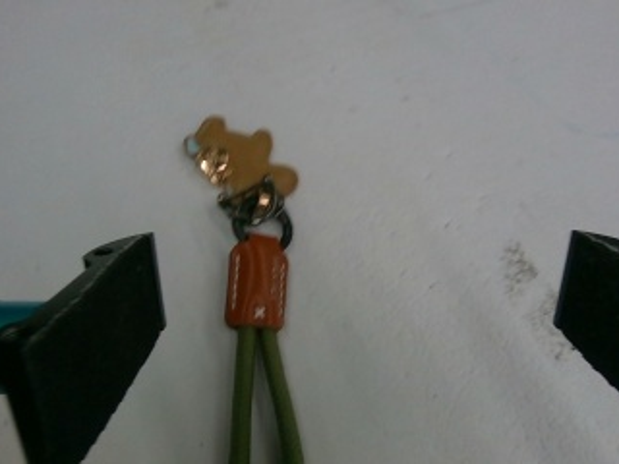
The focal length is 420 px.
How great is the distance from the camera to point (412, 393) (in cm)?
16.1

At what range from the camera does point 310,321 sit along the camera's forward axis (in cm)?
17.0

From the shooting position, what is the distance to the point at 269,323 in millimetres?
156

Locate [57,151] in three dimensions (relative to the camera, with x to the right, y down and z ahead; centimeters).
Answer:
(-11.7, -3.7, 19.6)

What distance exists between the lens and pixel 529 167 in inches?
8.70

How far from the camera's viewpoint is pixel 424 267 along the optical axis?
7.35 inches

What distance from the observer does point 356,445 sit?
15.0 centimetres

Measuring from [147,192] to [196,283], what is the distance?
5.0 centimetres

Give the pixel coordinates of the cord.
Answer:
(281, 397)

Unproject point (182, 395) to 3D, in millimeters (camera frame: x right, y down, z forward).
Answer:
(-46, 59, 152)

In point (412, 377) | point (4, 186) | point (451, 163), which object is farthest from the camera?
point (451, 163)

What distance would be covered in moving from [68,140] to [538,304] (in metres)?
0.229

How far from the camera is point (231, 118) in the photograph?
21.5 cm

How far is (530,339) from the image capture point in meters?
0.176

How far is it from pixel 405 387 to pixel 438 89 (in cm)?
16.7

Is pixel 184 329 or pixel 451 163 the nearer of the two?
pixel 184 329

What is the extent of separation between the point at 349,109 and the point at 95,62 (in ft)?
0.452
